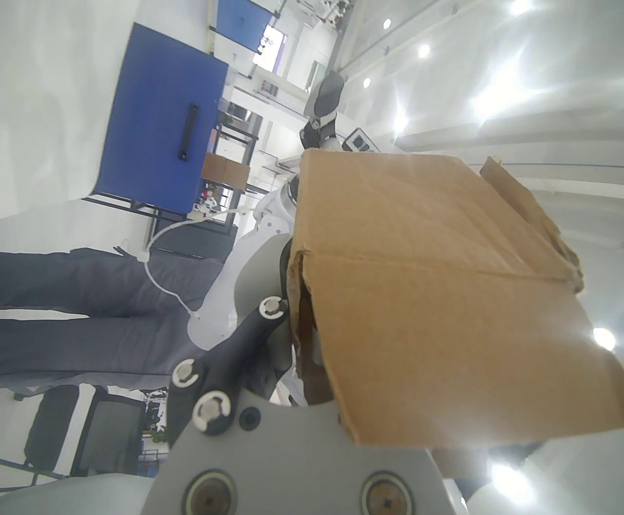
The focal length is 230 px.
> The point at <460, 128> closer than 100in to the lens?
no
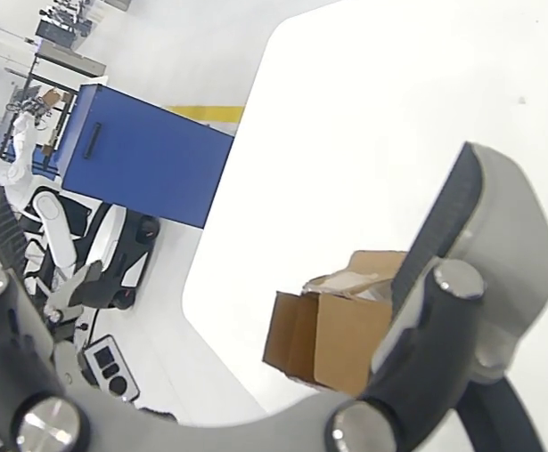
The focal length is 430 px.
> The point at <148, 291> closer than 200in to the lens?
yes
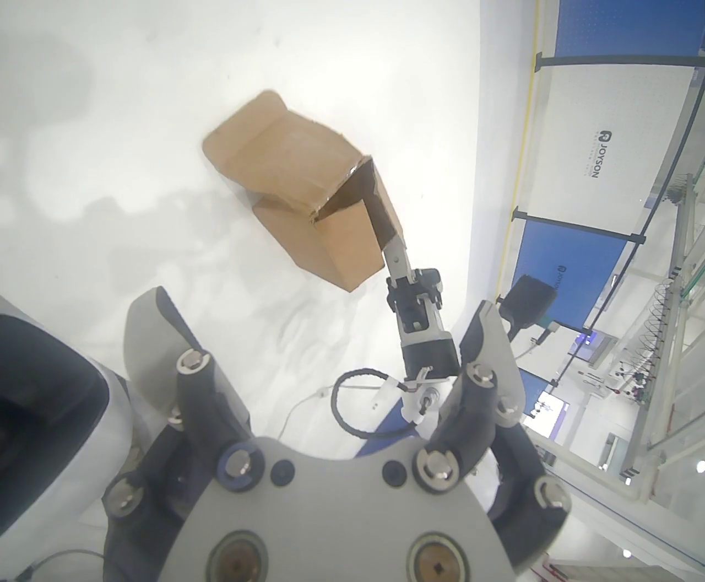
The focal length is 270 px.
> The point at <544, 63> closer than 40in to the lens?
no
